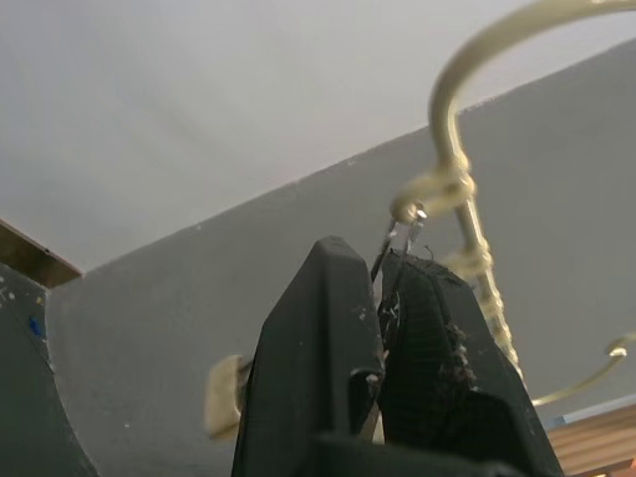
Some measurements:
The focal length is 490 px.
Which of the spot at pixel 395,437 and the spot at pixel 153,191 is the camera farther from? the spot at pixel 153,191
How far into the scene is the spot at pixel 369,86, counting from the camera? about 67.7 cm
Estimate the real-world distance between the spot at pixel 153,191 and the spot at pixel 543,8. about 72.9 cm
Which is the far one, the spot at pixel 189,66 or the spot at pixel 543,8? the spot at pixel 189,66
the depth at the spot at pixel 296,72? about 63.2 cm
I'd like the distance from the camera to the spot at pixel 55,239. about 81.6 cm
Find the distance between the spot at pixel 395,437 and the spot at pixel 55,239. about 86.7 cm
